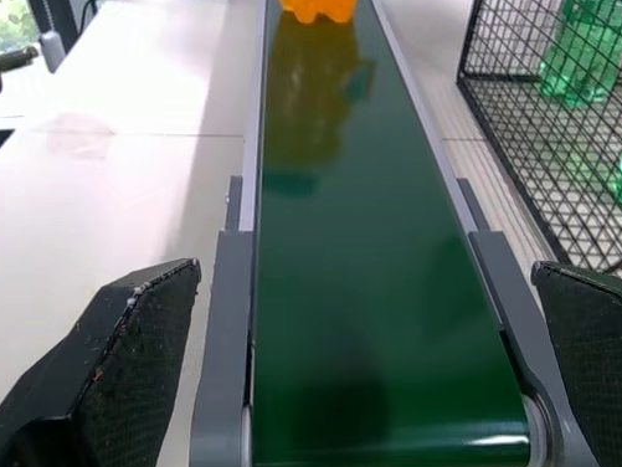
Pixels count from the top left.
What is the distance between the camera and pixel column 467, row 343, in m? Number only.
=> 0.154
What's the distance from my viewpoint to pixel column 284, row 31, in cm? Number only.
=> 33.4
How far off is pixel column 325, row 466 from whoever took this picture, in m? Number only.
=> 0.133
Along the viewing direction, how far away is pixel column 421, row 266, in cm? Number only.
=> 17.8
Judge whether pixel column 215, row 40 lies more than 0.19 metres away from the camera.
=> Yes
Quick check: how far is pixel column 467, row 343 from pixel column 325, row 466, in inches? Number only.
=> 2.3
